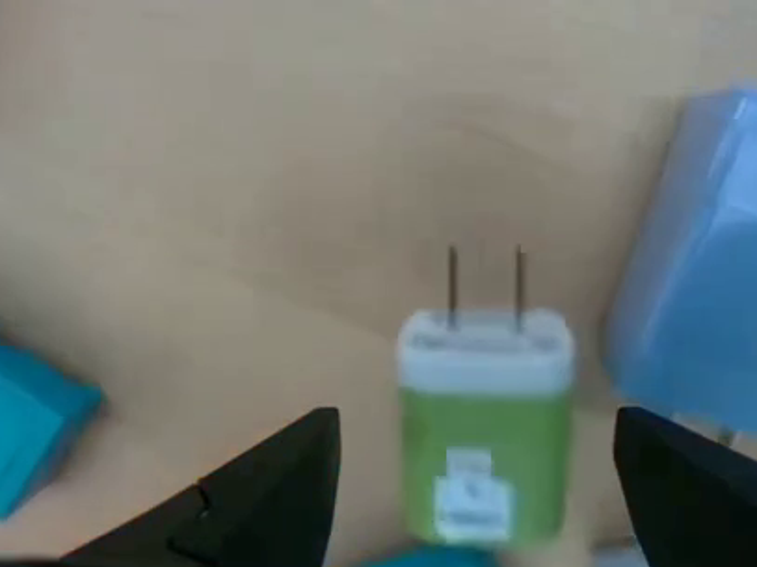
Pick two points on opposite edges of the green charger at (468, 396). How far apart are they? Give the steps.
Physical size: about 3.0 cm
Opposite edges: (402, 396), (570, 396)
Apparent size = 570 - 402 = 168 px
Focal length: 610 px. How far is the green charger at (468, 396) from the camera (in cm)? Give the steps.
Distance from the camera = focal length * physical size / apparent size = 610 * 3.0 / 168 = 10.9 cm
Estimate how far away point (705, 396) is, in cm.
10.7
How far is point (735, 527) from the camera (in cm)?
7.2
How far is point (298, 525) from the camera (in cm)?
8.2
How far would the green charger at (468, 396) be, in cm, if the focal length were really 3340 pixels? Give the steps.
Distance from the camera = focal length * physical size / apparent size = 3340 * 3.0 / 168 = 59.6 cm
